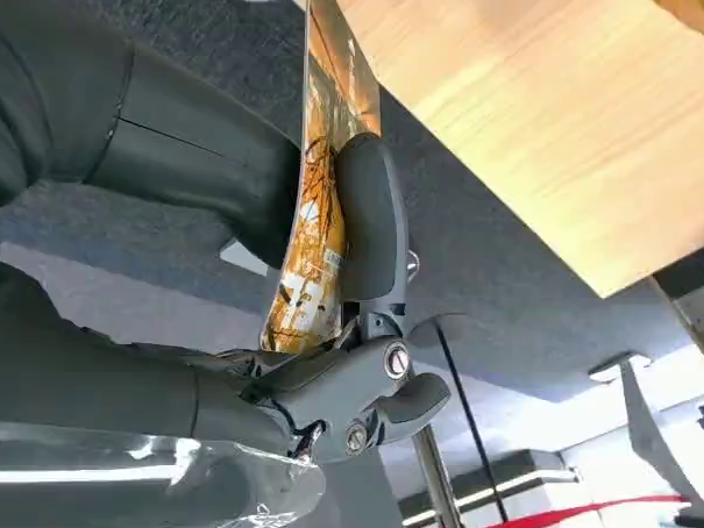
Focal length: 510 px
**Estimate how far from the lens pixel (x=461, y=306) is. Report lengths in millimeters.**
2180

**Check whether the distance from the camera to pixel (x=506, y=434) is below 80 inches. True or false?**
false

